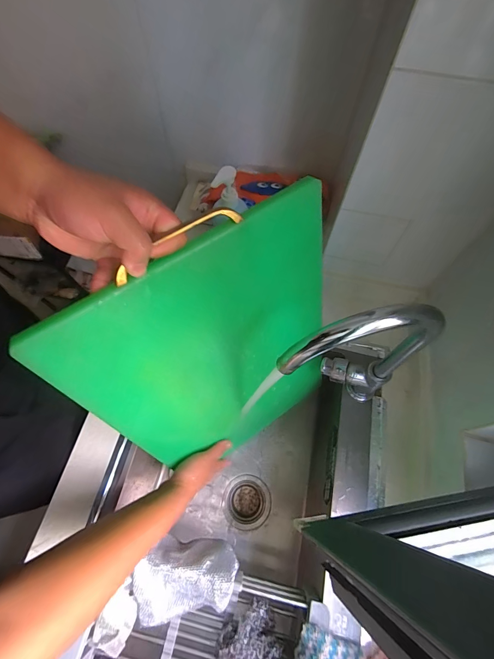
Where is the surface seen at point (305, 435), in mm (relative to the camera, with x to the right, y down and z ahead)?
(153, 276, 825)

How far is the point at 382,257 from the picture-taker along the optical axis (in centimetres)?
58.9

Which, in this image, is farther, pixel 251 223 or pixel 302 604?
pixel 302 604

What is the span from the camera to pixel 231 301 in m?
0.38

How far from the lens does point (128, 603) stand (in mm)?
498

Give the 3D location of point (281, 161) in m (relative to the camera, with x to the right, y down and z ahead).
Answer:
(0.090, -0.435, 0.817)

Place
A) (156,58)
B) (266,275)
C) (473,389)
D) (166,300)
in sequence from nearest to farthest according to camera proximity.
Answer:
(166,300), (266,275), (473,389), (156,58)

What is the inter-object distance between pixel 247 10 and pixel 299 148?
0.29 meters

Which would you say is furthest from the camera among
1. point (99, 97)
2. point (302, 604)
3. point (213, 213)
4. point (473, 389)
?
point (99, 97)

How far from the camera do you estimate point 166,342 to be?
36.7 centimetres

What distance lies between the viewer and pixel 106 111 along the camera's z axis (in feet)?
2.70

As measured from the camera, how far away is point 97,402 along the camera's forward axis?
35.3cm

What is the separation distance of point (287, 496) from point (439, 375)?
739mm

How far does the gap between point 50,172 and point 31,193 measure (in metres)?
0.02

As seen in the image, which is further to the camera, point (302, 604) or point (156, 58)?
point (156, 58)

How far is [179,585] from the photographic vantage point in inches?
19.45

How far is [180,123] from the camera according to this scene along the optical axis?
0.80 metres

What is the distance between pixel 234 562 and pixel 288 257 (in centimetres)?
49.5

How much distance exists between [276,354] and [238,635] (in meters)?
0.43

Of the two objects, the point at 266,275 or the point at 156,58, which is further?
the point at 156,58

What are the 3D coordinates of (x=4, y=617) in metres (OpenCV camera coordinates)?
(-0.223, 0.264, 0.289)

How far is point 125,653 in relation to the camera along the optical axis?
0.50 m

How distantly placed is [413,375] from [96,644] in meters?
0.67
